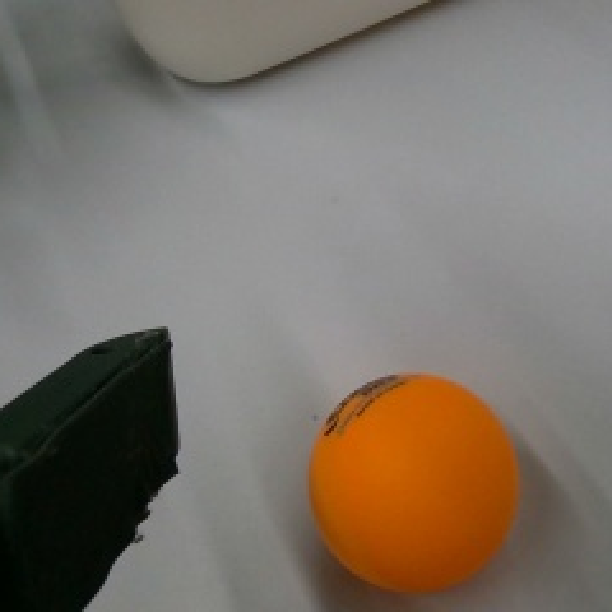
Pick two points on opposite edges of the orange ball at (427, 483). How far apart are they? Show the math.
Real span: about 3.7 cm
Edges: (309, 483), (516, 483)
Apparent span = 516 - 309 = 207 px
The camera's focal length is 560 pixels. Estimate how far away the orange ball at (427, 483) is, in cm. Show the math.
Distance from the camera = focal length * real span / apparent span = 560 * 3.7 / 207 = 10.0 cm
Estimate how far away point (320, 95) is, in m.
0.207
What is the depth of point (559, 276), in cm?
15.3
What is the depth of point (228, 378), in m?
0.144
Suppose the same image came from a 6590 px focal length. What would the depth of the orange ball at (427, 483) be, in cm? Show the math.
Distance from the camera = focal length * real span / apparent span = 6590 * 3.7 / 207 = 117.8 cm
